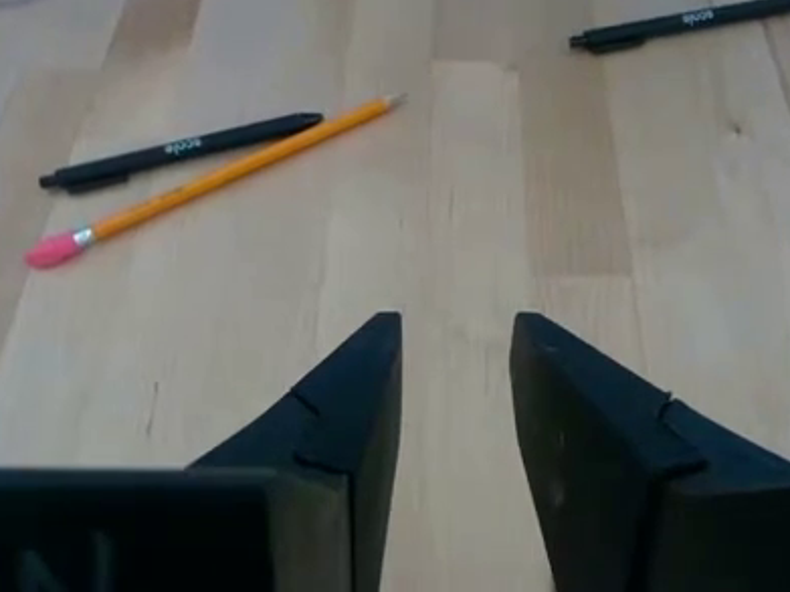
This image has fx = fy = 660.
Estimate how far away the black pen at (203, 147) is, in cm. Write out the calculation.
Physical size ≈ 14.5 cm
Opposite edges: (42, 187), (321, 119)
Size in the image = √((321 − 42)² + (187 − 119)²) = 287 px
Distance = focal length × physical size ÷ size in the image = 660 × 14.5 ÷ 287 = 33.3 cm
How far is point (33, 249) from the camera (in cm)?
31.3
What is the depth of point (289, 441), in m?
0.063
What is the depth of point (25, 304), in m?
0.300
